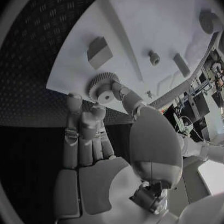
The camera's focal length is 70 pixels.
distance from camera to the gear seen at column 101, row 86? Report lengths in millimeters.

It's about 115 millimeters away.

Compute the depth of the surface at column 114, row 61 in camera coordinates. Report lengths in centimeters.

About 9.7 centimeters from the camera.

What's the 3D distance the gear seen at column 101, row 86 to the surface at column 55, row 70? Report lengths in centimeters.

It comes to 7.0 centimeters.

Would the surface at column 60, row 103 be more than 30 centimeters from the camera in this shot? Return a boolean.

false

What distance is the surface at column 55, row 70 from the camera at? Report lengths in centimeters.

Close to 7.1 centimeters.

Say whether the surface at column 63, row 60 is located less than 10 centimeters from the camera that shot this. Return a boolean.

true

